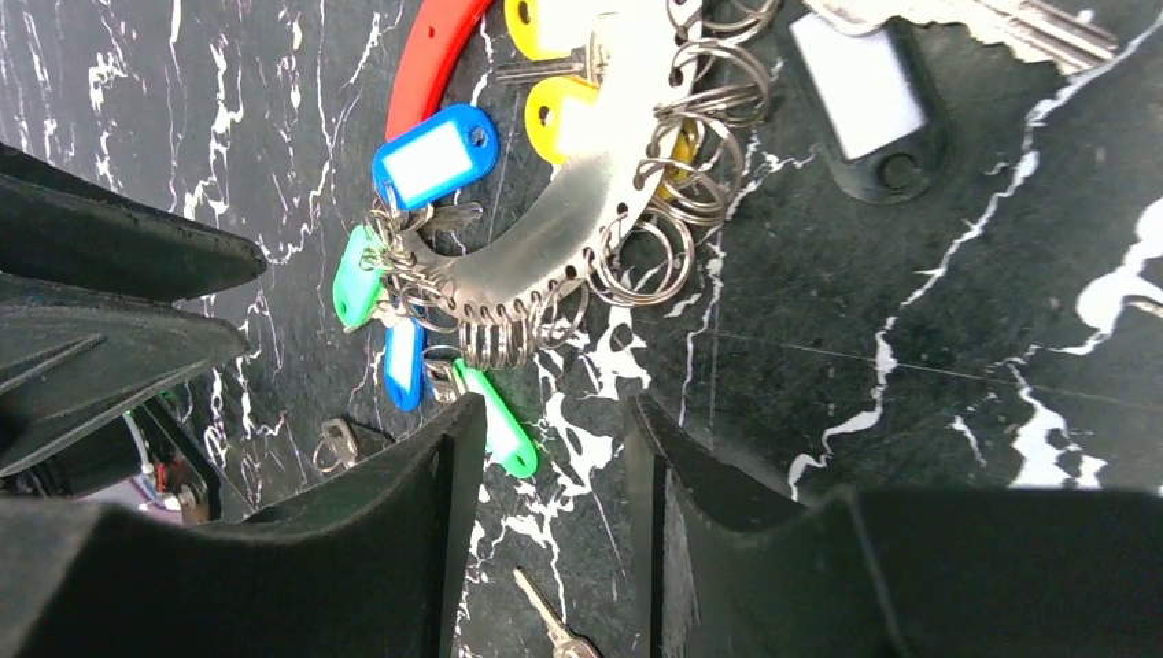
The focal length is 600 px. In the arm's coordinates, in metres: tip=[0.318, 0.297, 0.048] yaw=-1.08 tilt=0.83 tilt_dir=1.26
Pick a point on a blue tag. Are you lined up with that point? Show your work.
Blue tag: pixel (442, 156)
Where the gripper would land if lowered straight down: (620, 368)
Offset right in the picture ≈ -0.057 m
Offset up in the picture ≈ 0.058 m
Picture right, in the arm's axes = (cos(yaw), sin(yaw)) = (cos(-1.08), sin(-1.08)) = (0.471, -0.882)
Picture up, in the arm's axes = (-sin(yaw), cos(yaw)) = (0.882, 0.471)
Move = offset right * picture right + offset up * picture up = -0.057 * (0.471, -0.882) + 0.058 * (0.882, 0.471) = (0.024, 0.078) m
Goal = tip + move = (0.318, 0.297) + (0.024, 0.078) = (0.342, 0.375) m
Distance to move = sqrt(0.024^2 + 0.078^2) = 0.082 m
Lined up (within 0.02 m)? 0.082 >= 0.02, so no
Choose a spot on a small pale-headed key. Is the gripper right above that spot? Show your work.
Small pale-headed key: pixel (1036, 28)
Where the gripper would land if lowered straight down: (620, 368)
Offset right in the picture ≈ 0.084 m
Offset up in the picture ≈ 0.081 m
Picture right, in the arm's axes = (cos(yaw), sin(yaw)) = (cos(-1.08), sin(-1.08)) = (0.471, -0.882)
Picture up, in the arm's axes = (-sin(yaw), cos(yaw)) = (0.882, 0.471)
Move = offset right * picture right + offset up * picture up = 0.084 * (0.471, -0.882) + 0.081 * (0.882, 0.471) = (0.111, -0.036) m
Goal = tip + move = (0.318, 0.297) + (0.111, -0.036) = (0.429, 0.261) m
Distance to move = sqrt(0.111^2 + (-0.036)^2) = 0.117 m
Lined up (within 0.02 m)? 0.117 >= 0.02, so no
